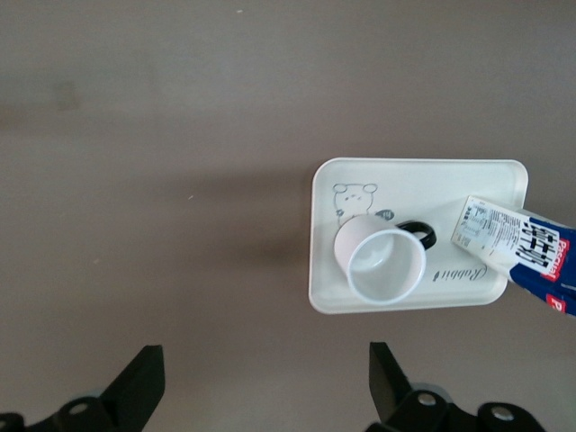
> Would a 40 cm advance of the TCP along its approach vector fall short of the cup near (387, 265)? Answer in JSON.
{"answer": false}
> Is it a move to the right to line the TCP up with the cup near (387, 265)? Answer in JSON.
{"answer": true}
